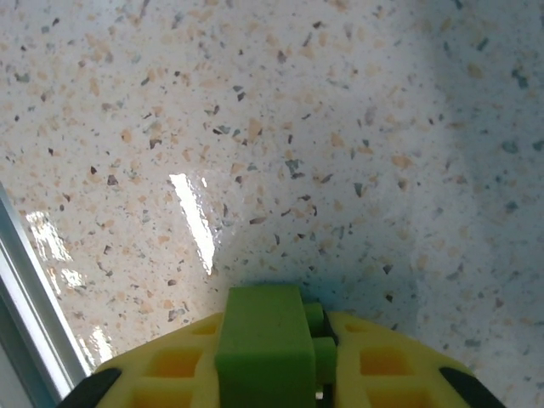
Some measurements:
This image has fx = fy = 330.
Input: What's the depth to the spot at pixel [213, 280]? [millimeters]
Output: 98
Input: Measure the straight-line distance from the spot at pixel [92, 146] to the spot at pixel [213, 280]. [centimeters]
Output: 5
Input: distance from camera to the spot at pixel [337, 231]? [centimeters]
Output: 9
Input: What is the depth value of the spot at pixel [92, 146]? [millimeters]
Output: 95
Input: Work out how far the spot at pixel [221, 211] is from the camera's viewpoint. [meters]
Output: 0.09
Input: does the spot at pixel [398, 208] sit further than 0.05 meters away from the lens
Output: yep
